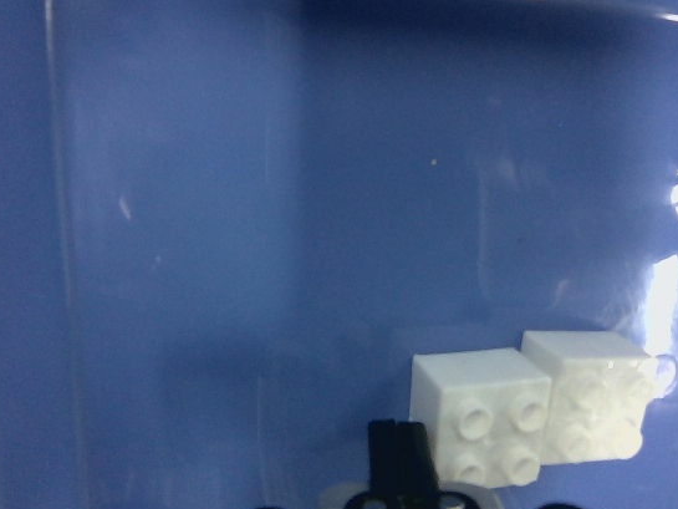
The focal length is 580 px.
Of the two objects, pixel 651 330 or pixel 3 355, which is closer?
pixel 3 355

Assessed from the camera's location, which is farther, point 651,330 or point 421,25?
point 651,330

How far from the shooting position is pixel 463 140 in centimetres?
14.8

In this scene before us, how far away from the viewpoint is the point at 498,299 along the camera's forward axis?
164 millimetres

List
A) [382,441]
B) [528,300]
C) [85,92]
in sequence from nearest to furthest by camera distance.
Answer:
[85,92], [382,441], [528,300]

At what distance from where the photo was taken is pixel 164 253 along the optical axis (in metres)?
0.137

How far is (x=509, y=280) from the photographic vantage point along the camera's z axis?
163 millimetres

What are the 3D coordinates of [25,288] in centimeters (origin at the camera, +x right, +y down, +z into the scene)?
(-7.0, 0.7, 13.0)

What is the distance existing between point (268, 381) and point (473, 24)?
4.11 inches

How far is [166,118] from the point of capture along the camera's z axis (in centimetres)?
12.9

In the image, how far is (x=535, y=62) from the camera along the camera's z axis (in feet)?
0.483

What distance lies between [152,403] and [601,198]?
0.441 ft

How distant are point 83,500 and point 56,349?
43 millimetres

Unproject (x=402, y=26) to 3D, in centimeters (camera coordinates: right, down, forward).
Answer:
(1.5, -5.4, 13.7)

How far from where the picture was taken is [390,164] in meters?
0.145

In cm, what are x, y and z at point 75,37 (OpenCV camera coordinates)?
(-5.5, -4.5, 12.0)

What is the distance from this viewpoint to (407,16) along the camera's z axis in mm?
136

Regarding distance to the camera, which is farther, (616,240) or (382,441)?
(616,240)

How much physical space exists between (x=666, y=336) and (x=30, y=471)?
0.614 feet

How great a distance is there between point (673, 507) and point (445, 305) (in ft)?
0.423

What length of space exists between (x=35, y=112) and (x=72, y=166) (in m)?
0.013

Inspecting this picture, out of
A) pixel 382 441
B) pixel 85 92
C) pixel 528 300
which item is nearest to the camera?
pixel 85 92

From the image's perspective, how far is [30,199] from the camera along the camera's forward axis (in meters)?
0.125
